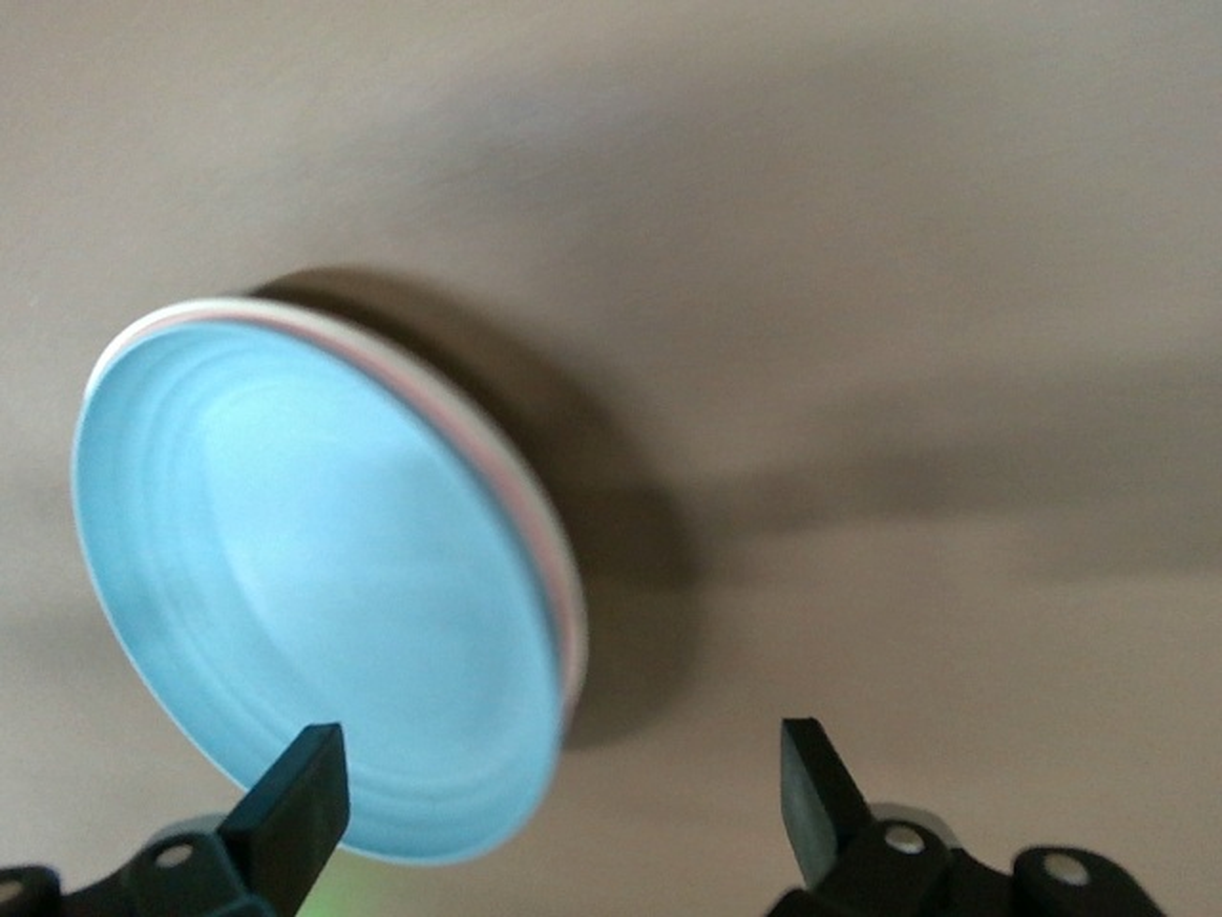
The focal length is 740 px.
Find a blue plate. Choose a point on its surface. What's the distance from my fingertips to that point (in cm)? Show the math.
Where the fingertips would meet: at (567, 730), depth ≈ 16.4 cm
Blue plate: at (306, 575), depth ≈ 27.2 cm
Forward = object depth - fingertip depth = 27.2 - 16.4 = 10.8 cm
Right of the fingertips ≈ -10.4 cm
Down from the fingertips ≈ -1.7 cm
Total distance = sqrt(forward^2 + right^2 + down^2) = sqrt(10.8^2 + (-10.4)^2 + (-1.7)^2) = 15.1 cm
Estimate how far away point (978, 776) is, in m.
0.235
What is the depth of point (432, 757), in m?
0.275
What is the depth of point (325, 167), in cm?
21.0
